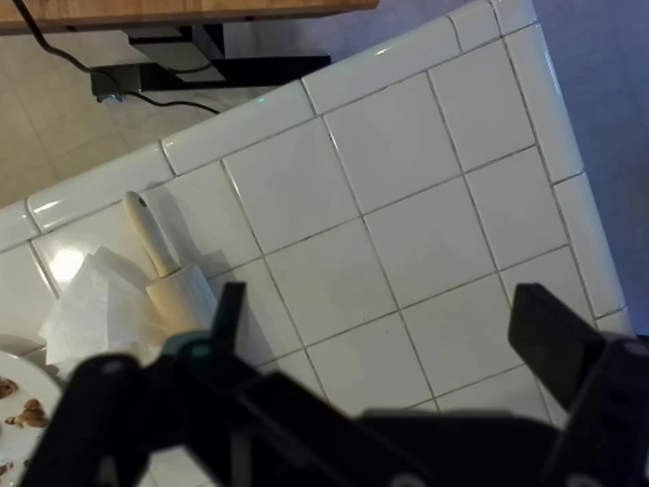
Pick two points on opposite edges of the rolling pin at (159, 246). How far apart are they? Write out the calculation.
Actual size: about 14.7 cm
Edge pixels: (136, 193), (196, 329)
Size in pixels = sqrt((196 - 136)^2 + (329 - 193)^2) = 149 px
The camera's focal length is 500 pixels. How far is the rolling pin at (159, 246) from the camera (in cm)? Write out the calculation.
Depth = focal length * actual size / size in pixels = 500 * 14.7 / 149 = 49.3 cm
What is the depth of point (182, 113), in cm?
133.9
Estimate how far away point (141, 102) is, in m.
1.333
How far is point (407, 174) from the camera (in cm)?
51.5
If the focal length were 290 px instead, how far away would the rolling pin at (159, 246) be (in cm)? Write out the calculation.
Depth = focal length * actual size / size in pixels = 290 * 14.7 / 149 = 28.6 cm
